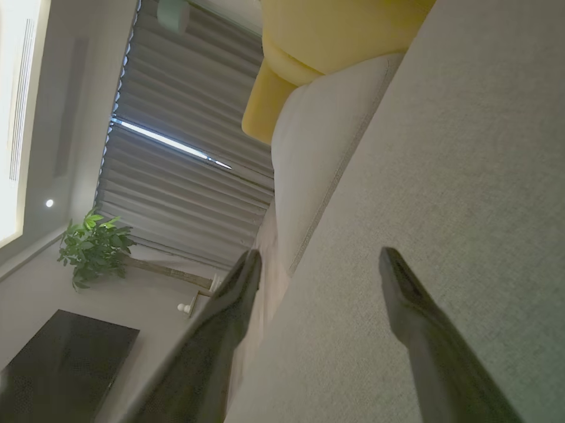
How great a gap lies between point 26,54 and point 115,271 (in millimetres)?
2162

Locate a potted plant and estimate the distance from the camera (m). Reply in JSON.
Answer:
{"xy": [92, 246], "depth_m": 3.075}

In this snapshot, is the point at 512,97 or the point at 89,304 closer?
the point at 512,97

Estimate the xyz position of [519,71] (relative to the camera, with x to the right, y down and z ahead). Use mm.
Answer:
(149, -89, 170)

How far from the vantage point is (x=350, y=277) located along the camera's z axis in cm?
26.4

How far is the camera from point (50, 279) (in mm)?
3033

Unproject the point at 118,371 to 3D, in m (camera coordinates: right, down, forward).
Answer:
(-1.321, 1.290, 2.361)

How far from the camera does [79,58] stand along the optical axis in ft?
10.316

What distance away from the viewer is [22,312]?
2.602 m

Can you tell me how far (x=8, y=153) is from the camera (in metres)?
2.753

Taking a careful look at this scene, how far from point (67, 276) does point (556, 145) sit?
153.32 inches

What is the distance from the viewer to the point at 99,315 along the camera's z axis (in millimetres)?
2865

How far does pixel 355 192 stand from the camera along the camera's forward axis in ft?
1.098

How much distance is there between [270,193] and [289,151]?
2772mm

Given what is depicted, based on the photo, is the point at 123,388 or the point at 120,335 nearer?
the point at 123,388

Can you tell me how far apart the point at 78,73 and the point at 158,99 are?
0.754 m

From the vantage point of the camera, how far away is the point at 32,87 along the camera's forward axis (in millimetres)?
2646

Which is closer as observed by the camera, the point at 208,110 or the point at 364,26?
the point at 364,26
